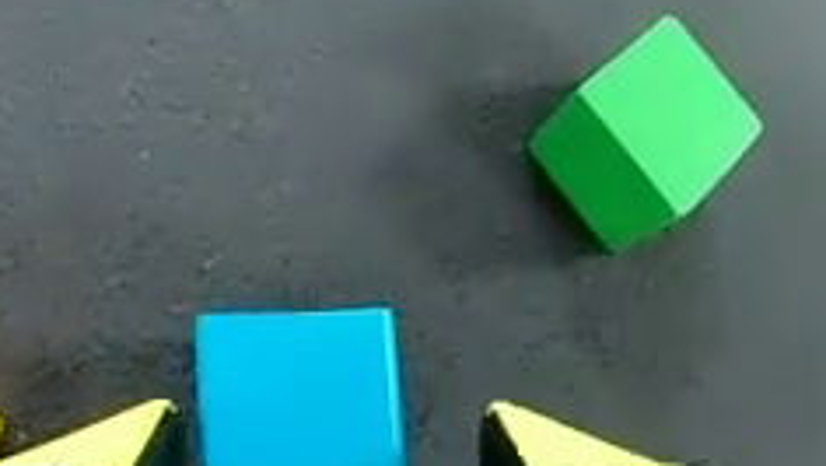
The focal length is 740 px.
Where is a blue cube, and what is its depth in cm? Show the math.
Pixel: (299, 383)
Opposite edges: (201, 415), (401, 409)
Size in pixels = sqrt((401 - 201)^2 + (415 - 409)^2) = 200 px
Actual size ≈ 2.8 cm
Distance = focal length * actual size / size in pixels = 740 * 2.8 / 200 = 10.4 cm
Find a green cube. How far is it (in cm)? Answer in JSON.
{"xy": [656, 127], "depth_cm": 12.5}
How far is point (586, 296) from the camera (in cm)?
14.3
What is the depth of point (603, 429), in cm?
13.2
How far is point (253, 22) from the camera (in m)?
0.160
